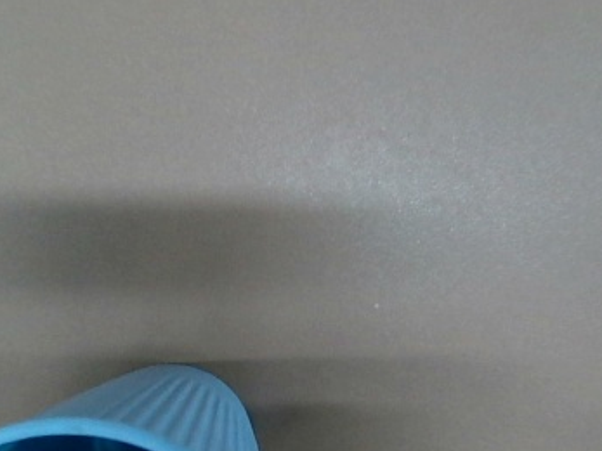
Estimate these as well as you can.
Input: Quick one: depth of the spot at (351,176) (millimeters)?
Output: 220mm
Input: How far back from the lens is the spot at (101,47) (millimeters)?
Output: 219mm
Input: what is distance of the spot at (167,226) to the camera
Report lengths in millimeters.
Output: 221mm
Input: please estimate depth for the spot at (486,382)
Report lengths in millimeters.
Output: 223mm
Input: What depth would a depth sensor at the camera report for the spot at (368,276) (millimeters)?
Output: 222mm
Input: How far from the camera would you say the spot at (110,444) is (millimeters)?
Output: 226mm
Input: Along the viewing direction, how far away is the spot at (363,235) (millimeters)?
Output: 221mm
